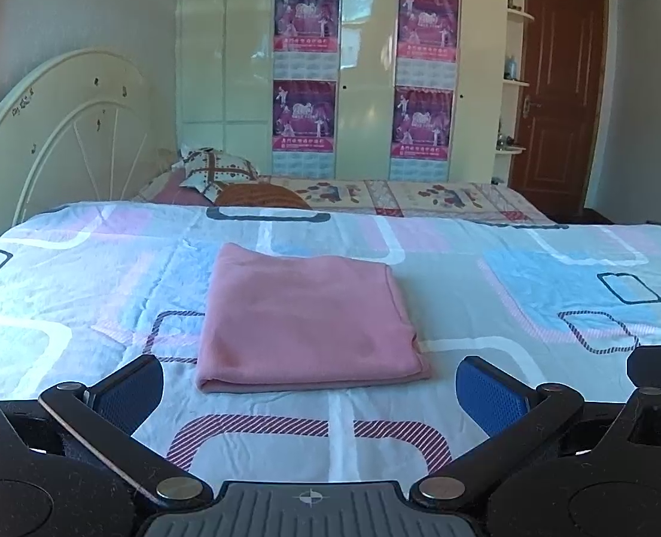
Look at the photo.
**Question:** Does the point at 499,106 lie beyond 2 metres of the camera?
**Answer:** yes

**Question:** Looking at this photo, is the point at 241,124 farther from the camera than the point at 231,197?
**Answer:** yes

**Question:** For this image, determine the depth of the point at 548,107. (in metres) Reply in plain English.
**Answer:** In this image, the depth of the point at 548,107 is roughly 3.16 metres.

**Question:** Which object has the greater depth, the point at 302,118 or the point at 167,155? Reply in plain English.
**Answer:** Of the pair the point at 302,118 and the point at 167,155, the one farther out is the point at 302,118.

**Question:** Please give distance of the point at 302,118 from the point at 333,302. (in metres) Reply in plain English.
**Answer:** The straight-line distance between the point at 302,118 and the point at 333,302 is 2.30 metres.

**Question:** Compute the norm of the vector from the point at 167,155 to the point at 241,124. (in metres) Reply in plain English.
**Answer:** A straight line from the point at 167,155 to the point at 241,124 would be 0.56 metres long.

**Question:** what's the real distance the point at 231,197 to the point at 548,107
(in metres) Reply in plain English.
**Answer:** The actual distance between the point at 231,197 and the point at 548,107 is close to 2.81 metres.

